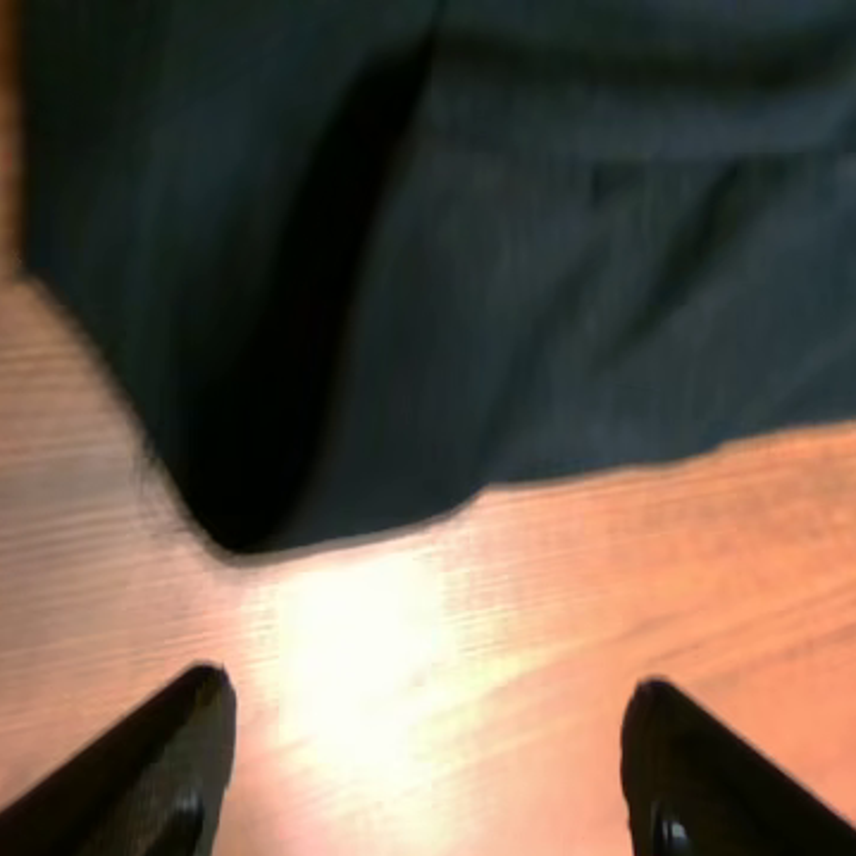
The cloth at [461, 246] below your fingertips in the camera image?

No.

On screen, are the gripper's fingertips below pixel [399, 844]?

No.

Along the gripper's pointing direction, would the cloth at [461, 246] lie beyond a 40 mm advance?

Yes.

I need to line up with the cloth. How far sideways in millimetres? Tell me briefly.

Maybe 6 mm to the right.

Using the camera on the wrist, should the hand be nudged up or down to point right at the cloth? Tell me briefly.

Move the hand up.

